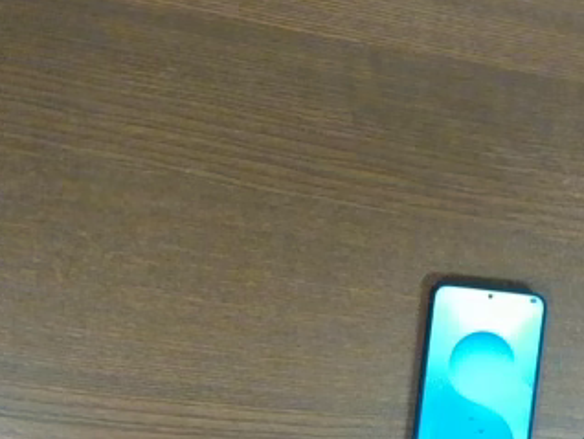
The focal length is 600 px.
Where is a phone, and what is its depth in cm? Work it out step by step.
Pixel: (487, 318)
Edges: (420, 401), (533, 413)
Size in pixels = √((533 - 420)² + (413 - 401)²) = 114 px
Real size ≈ 7.4 cm
Distance from the camera = focal length × real size / size in pixels = 600 × 7.4 / 114 = 38.9 cm
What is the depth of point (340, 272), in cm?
38.3
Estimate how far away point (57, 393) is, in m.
0.370
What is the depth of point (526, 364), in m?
0.383
